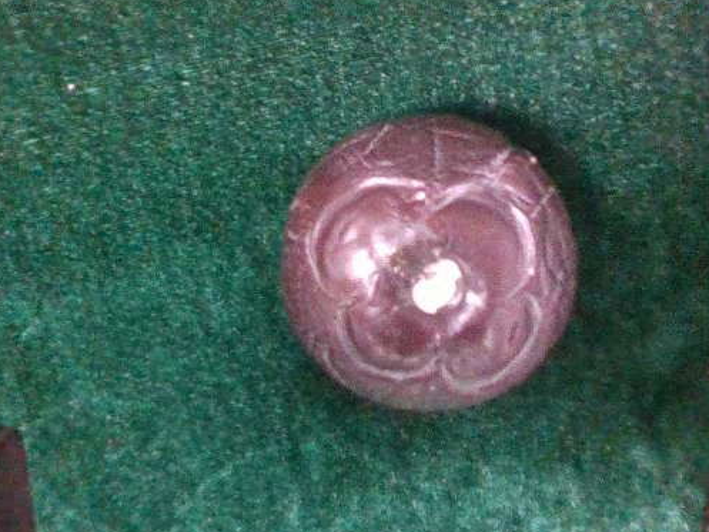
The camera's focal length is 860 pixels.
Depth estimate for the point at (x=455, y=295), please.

15.4 cm

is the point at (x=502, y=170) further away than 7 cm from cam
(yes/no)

Yes

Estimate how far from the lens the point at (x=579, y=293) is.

20.8 cm

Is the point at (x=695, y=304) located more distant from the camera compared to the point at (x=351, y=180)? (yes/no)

Yes

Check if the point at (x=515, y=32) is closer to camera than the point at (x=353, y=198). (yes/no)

No

